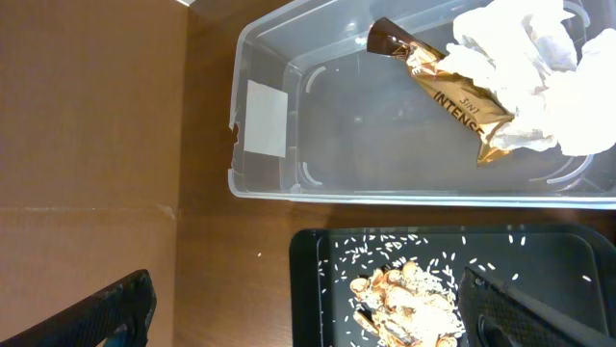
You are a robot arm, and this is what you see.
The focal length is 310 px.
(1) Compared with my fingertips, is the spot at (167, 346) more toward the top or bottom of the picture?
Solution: Bottom
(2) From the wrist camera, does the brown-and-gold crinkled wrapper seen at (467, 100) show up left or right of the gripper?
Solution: Right
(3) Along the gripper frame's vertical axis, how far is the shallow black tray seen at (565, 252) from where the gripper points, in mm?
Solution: Down 82 millimetres
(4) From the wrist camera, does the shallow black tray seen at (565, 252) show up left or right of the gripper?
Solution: Right
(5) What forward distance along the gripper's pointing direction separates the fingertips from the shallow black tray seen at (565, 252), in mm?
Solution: Approx. 113 millimetres
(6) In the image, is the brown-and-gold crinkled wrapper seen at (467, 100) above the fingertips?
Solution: Yes
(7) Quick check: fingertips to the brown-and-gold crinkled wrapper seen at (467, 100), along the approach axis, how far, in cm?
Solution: Approx. 18.7 centimetres
